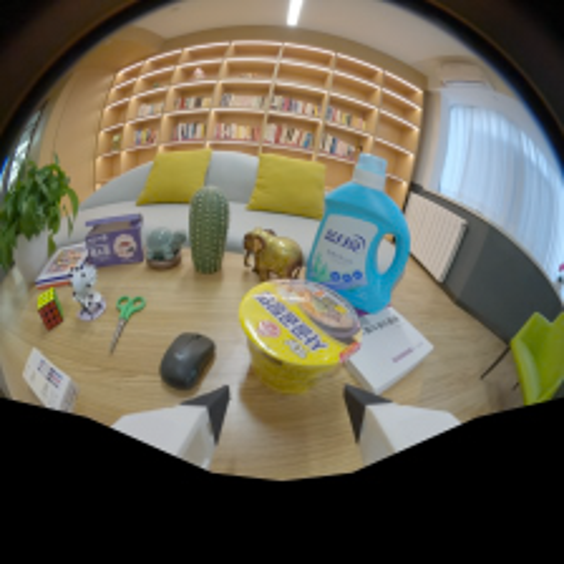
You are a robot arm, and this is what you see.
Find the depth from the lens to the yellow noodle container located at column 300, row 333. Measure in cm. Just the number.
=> 22.4
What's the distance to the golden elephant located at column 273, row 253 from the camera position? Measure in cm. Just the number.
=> 42.2
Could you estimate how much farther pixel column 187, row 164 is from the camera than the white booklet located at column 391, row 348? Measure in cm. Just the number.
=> 72.6
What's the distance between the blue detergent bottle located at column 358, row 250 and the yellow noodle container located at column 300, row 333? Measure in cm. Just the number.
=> 20.1
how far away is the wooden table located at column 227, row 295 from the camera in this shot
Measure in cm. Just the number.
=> 40.8
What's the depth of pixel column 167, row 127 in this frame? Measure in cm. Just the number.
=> 171.2
